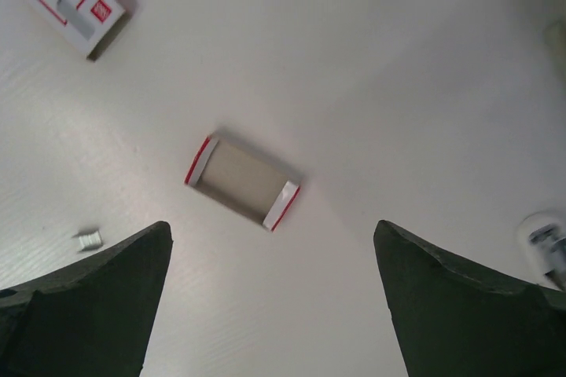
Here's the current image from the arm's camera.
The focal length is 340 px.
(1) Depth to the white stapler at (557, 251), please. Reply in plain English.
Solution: 225 mm, roughly.
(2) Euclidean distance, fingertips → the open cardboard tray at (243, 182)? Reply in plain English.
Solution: Estimated at 84 mm.
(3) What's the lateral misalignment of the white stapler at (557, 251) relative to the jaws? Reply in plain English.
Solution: Maybe 191 mm right.
